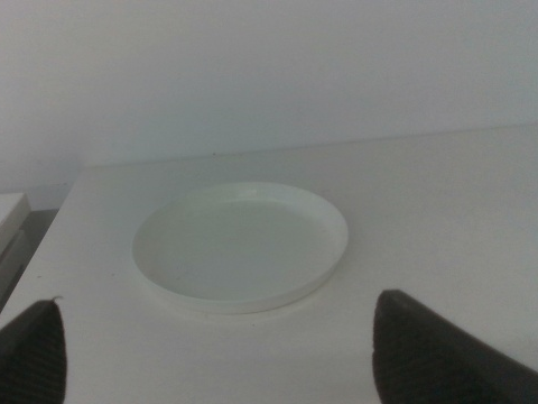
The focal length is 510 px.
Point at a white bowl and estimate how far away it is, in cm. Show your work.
Pixel: (241, 246)
Endpoints: (132, 248), (345, 248)
Size in pixels = 345 − 132 = 213 px
Real size ≈ 18.0 cm
Distance = focal length × real size ÷ size in pixels = 510 × 18.0 ÷ 213 = 43.1 cm
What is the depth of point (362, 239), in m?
0.437
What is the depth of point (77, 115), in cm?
60.8
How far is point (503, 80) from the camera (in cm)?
57.5
